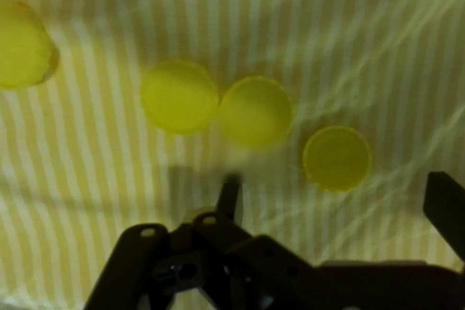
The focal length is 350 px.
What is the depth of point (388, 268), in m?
0.096
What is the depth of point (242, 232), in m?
0.109
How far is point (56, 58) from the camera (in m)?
0.134
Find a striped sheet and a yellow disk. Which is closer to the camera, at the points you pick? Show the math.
Striped sheet: pixel (417, 55), depth ≈ 15.0 cm
Yellow disk: pixel (9, 42), depth ≈ 12.6 cm
Depths: 12.6 < 15.0
Closer to the camera: yellow disk
